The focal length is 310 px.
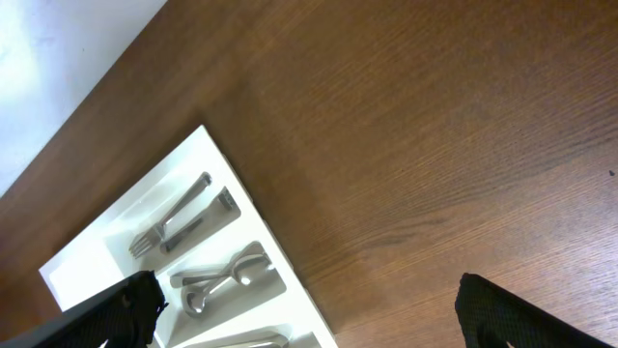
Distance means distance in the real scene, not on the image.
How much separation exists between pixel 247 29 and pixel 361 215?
264mm

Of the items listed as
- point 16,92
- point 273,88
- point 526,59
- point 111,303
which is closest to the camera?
point 111,303

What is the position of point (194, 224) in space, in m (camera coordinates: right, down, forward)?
(-0.159, 0.074, 0.445)

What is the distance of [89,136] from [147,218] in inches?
6.98

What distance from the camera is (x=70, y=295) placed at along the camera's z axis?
1.719 ft

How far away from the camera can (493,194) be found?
315 millimetres

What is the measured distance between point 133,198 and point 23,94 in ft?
0.684

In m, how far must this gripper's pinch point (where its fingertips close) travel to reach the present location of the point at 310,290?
0.332

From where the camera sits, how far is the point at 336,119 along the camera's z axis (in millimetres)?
361

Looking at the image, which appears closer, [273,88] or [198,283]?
[273,88]

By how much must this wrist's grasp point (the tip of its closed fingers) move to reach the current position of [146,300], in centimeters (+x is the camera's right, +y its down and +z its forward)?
(-4.5, 0.1, -0.8)

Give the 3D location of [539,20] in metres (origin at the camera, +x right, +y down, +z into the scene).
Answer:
(0.212, -0.138, 0.282)

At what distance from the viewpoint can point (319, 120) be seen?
1.209 ft

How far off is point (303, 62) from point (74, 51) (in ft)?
1.004

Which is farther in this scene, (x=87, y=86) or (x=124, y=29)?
(x=87, y=86)

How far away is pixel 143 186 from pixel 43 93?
8.17 inches

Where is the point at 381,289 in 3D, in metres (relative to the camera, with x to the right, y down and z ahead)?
(0.090, 0.138, 0.371)

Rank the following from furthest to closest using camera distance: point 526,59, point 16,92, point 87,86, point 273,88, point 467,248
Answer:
point 87,86
point 16,92
point 273,88
point 467,248
point 526,59

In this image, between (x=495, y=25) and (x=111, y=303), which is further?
(x=495, y=25)

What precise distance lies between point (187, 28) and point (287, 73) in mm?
158

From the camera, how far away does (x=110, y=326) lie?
0.072 meters

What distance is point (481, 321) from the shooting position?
0.268 feet

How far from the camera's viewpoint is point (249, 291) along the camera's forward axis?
41.3 cm

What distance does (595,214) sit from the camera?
288 millimetres

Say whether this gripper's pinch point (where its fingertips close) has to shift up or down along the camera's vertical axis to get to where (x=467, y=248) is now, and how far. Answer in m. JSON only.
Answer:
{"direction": "down", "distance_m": 0.046}

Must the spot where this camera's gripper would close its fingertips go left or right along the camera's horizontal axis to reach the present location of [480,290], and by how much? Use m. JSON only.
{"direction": "right", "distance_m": 0.047}

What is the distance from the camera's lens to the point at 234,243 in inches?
16.73
